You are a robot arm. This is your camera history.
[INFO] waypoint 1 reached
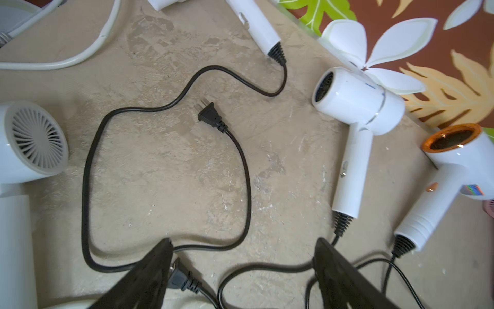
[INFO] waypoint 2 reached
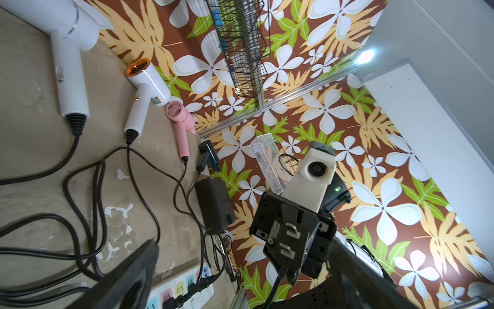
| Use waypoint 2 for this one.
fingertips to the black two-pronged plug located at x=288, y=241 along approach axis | 1.8 cm |
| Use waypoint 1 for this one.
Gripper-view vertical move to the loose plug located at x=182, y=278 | down |
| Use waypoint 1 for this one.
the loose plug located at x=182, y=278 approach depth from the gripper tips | 4.5 cm |
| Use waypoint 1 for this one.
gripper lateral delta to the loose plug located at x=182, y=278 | left 6.7 cm |
